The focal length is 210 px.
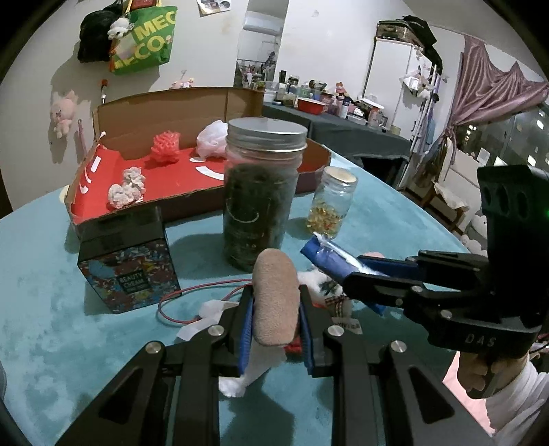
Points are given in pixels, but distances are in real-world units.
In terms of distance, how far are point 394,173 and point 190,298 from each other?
1.805m

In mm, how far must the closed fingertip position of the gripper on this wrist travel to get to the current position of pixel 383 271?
79

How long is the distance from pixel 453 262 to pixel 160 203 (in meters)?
0.266

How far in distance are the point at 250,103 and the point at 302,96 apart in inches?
41.71

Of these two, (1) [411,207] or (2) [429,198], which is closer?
(1) [411,207]

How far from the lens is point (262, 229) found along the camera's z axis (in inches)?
6.14

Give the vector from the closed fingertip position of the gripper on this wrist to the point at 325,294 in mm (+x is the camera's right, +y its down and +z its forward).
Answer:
(42, 12, 36)

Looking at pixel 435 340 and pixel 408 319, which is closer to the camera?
pixel 435 340

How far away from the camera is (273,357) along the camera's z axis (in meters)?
0.113

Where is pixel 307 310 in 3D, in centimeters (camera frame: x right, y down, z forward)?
(1.5, 3.3, 9.1)

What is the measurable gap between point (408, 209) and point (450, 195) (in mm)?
1932

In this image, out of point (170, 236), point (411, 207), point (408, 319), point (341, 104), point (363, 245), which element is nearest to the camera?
point (408, 319)

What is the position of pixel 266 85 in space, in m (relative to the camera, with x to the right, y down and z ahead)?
(-0.059, -0.989, 1.108)

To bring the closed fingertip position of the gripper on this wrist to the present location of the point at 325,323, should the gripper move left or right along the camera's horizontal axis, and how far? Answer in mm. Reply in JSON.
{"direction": "right", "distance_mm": 21}

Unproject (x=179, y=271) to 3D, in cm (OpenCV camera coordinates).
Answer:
(-8.5, 3.0, 17.2)

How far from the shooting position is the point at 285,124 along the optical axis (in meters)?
0.132

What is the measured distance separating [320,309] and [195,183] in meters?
0.258

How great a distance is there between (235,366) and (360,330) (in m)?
0.119

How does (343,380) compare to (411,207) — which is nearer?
(343,380)

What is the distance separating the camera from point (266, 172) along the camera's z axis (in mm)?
126

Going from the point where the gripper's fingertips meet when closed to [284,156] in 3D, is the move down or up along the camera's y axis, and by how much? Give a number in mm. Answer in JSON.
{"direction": "up", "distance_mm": 84}

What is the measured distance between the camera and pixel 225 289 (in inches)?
6.63

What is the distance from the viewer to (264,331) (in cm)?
8.2

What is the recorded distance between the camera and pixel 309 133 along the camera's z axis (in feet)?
2.629

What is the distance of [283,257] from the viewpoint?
0.113m

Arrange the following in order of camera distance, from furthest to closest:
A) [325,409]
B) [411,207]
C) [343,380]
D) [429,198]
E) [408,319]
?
[429,198], [411,207], [408,319], [325,409], [343,380]

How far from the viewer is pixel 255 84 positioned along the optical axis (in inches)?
41.39
